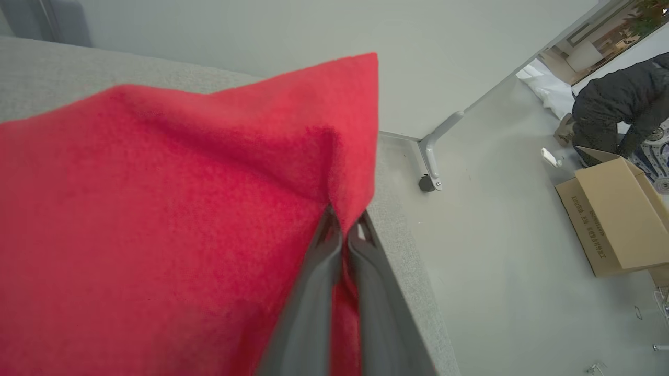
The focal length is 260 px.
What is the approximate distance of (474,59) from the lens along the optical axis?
70.0cm

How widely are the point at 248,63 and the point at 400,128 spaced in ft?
1.797

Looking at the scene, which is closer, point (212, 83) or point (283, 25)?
point (212, 83)

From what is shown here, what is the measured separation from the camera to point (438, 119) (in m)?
0.927

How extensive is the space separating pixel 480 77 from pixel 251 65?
0.661 metres

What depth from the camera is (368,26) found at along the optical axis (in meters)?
0.551

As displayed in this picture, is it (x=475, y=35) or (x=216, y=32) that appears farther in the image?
(x=475, y=35)

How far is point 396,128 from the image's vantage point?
90.1 centimetres

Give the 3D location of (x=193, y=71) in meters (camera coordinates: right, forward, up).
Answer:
(-0.156, 0.283, 0.128)

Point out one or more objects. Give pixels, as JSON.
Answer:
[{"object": "bent-over person", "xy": [612, 109]}, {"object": "cardboard box", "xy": [612, 214]}, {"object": "caster", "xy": [426, 184]}, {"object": "red garment", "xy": [183, 219]}]

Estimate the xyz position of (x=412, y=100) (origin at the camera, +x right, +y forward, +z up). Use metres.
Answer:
(0.241, 0.798, 0.267)

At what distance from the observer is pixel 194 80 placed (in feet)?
0.894

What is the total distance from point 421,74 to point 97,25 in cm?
71.0

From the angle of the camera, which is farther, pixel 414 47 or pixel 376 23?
pixel 414 47

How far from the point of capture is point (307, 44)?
556 mm

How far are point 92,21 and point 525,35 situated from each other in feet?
3.140

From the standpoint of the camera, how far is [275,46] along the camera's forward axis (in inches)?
21.45

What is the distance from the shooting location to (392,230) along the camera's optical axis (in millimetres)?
304
